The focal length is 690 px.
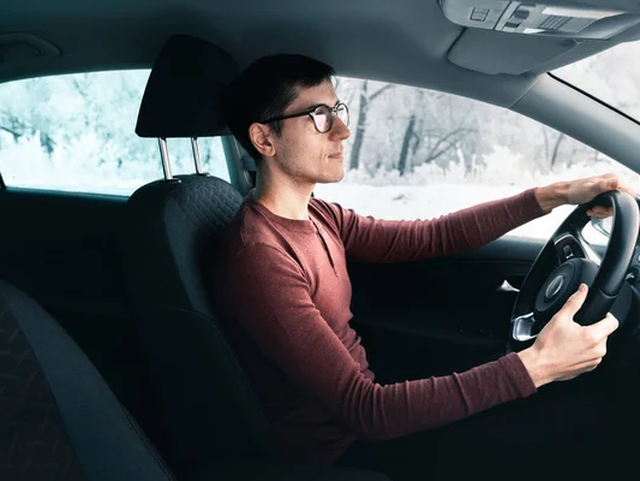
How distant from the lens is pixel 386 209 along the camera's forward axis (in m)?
2.36

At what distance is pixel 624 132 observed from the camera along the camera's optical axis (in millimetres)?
1715

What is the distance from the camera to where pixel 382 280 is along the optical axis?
88.9 inches

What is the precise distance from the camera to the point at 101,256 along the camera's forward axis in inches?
96.9

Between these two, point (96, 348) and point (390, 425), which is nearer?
point (390, 425)

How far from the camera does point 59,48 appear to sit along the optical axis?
205 centimetres

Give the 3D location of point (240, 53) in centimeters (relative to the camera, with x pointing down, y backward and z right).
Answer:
(-52, -193, -22)

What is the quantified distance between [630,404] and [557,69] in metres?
0.83

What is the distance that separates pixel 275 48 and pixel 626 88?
35.7 inches

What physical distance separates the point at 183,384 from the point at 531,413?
86 cm

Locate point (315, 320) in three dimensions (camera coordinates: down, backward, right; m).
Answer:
(0.16, -1.39, -0.01)

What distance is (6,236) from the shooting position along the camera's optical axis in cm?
254

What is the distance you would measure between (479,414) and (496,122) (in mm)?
878

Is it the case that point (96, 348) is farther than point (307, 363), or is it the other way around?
point (96, 348)

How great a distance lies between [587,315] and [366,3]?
85 centimetres

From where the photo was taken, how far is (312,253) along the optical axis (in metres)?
1.62

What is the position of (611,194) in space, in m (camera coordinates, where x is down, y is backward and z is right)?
(-0.10, -1.58, 0.66)

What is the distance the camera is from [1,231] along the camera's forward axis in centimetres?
255

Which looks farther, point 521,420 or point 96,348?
point 96,348

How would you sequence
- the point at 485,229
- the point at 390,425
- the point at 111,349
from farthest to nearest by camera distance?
the point at 111,349 > the point at 485,229 > the point at 390,425

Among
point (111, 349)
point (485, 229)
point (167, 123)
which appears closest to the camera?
point (167, 123)

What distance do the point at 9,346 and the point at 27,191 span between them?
71.7 inches

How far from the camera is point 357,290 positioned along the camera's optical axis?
89.1 inches
